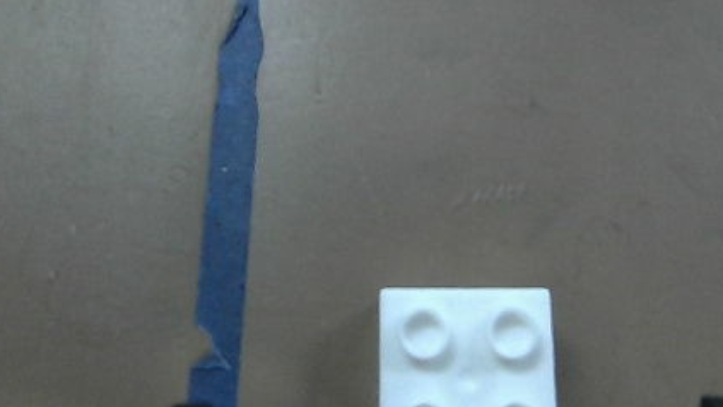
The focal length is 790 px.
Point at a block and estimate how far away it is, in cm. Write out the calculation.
Position in the image: (467, 390)
Endpoints: (380, 381), (554, 381)
Size in pixels = 554 - 380 = 174 px
Actual size ≈ 3.1 cm
Depth = focal length * actual size / size in pixels = 790 * 3.1 / 174 = 14.1 cm
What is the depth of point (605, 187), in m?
0.17
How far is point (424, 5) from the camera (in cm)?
18.3
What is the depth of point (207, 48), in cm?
18.0
